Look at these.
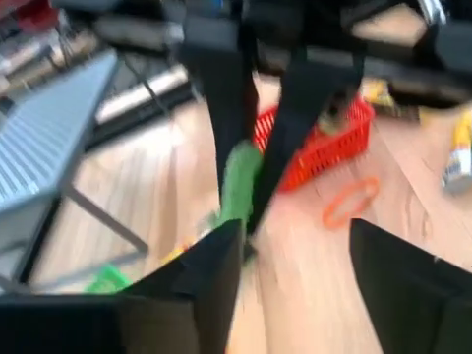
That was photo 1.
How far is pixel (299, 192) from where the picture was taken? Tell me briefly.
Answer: Approximately 38.8cm.
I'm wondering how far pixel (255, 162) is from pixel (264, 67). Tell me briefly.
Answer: That's roughly 4.5cm.
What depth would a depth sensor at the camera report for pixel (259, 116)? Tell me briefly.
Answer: About 45.5cm.
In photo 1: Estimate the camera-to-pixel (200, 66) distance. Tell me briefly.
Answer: I'd estimate 12.8cm.
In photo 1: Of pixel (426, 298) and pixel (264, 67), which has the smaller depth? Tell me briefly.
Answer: Pixel (426, 298) is in front.
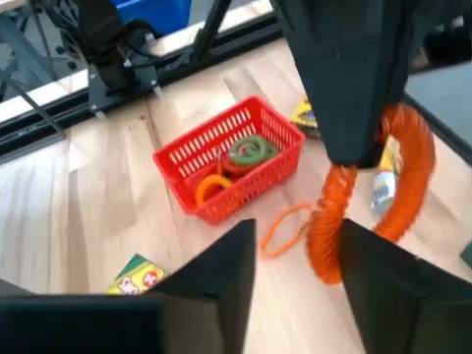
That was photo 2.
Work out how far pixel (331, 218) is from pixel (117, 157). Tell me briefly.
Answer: ~45.8cm
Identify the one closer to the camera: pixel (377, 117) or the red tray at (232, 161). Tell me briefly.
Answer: I'd say pixel (377, 117).
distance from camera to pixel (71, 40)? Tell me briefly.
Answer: Approximately 48.7cm.
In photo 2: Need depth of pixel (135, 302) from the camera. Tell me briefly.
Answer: 3.7cm, roughly.
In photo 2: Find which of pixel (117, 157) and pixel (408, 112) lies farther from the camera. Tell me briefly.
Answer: Pixel (117, 157) is more distant.
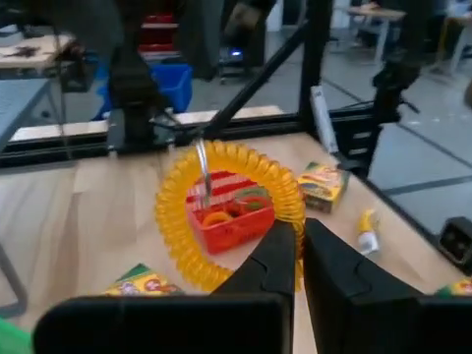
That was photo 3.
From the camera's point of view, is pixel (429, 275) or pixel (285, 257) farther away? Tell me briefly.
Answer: Farther: pixel (429, 275)
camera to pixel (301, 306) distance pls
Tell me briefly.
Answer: The depth is 34.1cm.
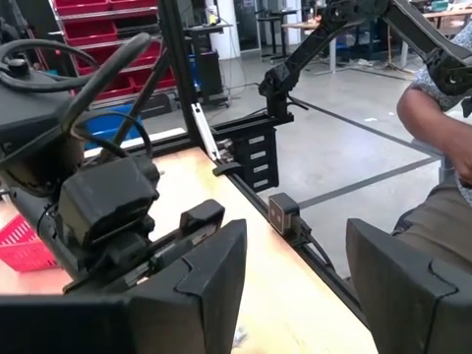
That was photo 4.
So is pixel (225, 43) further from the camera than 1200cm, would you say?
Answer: No
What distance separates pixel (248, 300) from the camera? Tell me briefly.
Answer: That's 36.9cm.
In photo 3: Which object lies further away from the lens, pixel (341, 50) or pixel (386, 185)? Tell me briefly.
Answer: Probably pixel (341, 50).
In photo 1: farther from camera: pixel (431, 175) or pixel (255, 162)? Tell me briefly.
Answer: Pixel (431, 175) lies farther out.
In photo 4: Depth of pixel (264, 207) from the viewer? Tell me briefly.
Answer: Looks like 53.2cm.
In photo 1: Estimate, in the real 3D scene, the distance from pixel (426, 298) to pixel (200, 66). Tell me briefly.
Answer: Around 11.0cm, point to point.
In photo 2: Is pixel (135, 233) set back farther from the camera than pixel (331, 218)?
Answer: Yes
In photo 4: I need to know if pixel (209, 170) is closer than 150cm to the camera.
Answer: Yes
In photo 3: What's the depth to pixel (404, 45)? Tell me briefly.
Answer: Close to 67.9cm.
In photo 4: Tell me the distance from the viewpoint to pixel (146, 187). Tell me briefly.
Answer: About 21.2cm from the camera.
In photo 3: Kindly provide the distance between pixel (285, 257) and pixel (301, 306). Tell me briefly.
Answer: About 30.0cm, straight-line.
